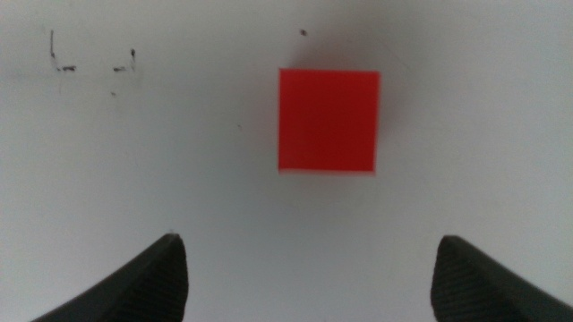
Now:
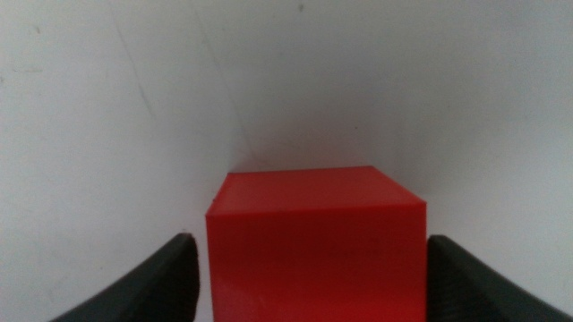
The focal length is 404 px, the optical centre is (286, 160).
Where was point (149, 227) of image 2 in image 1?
[16, 17]
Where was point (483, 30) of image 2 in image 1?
out of view
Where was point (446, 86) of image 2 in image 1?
out of view
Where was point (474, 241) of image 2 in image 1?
[211, 35]
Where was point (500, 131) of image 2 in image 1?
out of view
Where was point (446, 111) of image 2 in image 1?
out of view
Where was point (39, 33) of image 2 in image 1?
out of view
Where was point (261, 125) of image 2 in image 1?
out of view
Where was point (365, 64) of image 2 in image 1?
out of view
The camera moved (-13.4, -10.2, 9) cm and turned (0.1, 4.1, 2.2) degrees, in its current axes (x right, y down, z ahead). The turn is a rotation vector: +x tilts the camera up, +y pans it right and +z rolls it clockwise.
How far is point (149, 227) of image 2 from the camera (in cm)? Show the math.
Match in image 1: (16, 17)
Lens distortion: small
Corrected for the turn = (16, 17) rotated by (-0.1, -4.1, -2.2) degrees = (-34, 22)
Parallax in y = 22 - 227 = -205 px
Pixels from centre = 22 - 160 = -138 px
Depth = (focal length · move down - pixels from centre · move ahead) / parallax = (404 · (-10.2) - (-138) · 9) / (-205) = (-4120.8 - (-1242)) / (-205) = -2878.8 / (-205) = 14.0 cm
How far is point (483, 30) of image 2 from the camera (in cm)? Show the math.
Match in image 1: out of view, so can't triangulate
Depth ≈ 13.6 cm
